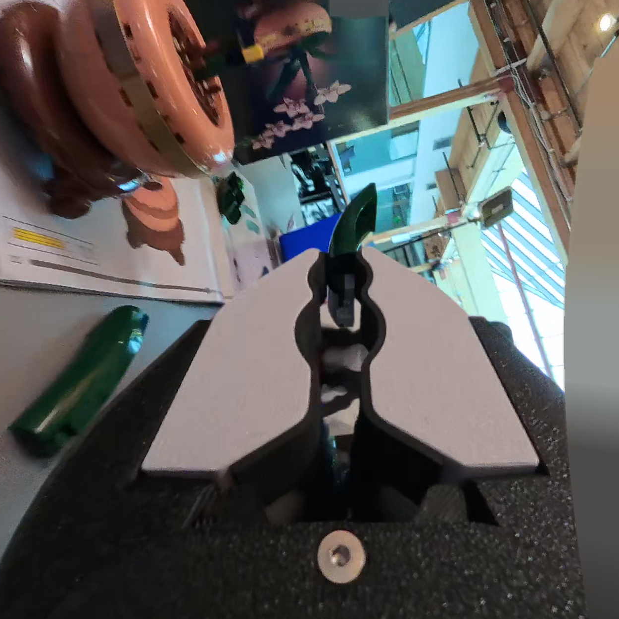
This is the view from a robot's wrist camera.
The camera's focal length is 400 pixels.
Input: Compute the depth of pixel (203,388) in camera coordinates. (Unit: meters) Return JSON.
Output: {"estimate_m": 0.081}
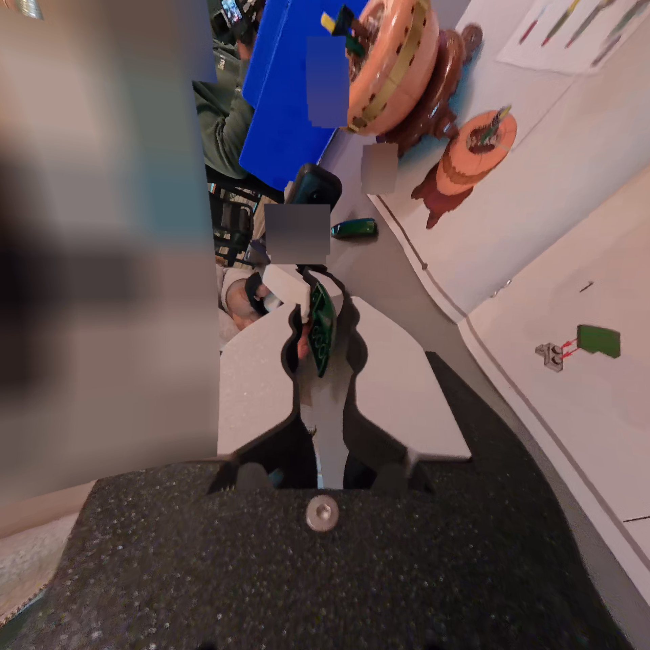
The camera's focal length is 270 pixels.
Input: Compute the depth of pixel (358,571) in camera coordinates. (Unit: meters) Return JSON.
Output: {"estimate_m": 0.043}
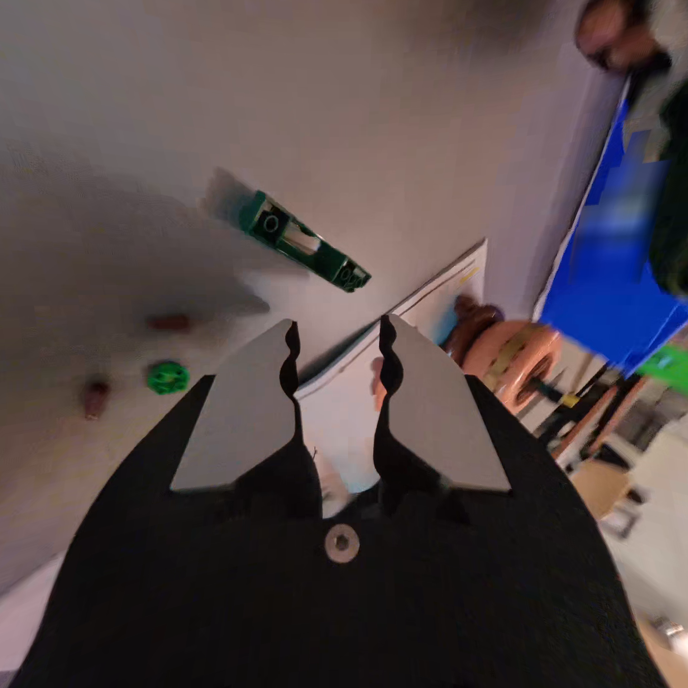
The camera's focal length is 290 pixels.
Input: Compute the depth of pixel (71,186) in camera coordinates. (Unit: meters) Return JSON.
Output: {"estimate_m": 0.089}
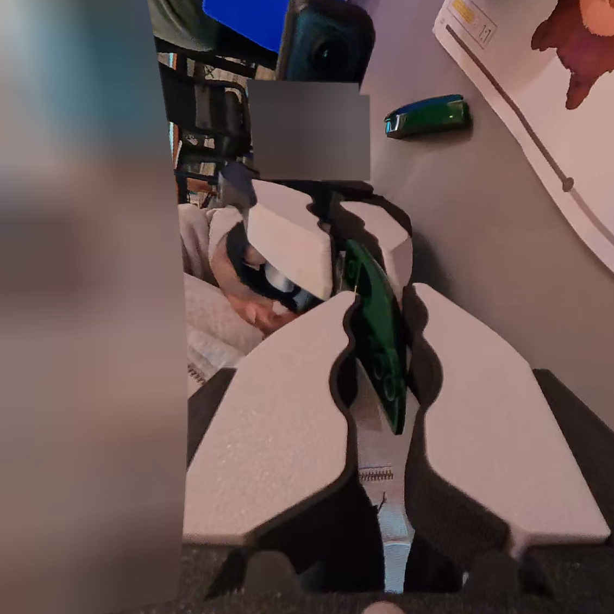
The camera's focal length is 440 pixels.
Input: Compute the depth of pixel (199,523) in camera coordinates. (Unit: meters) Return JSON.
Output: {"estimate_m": 0.067}
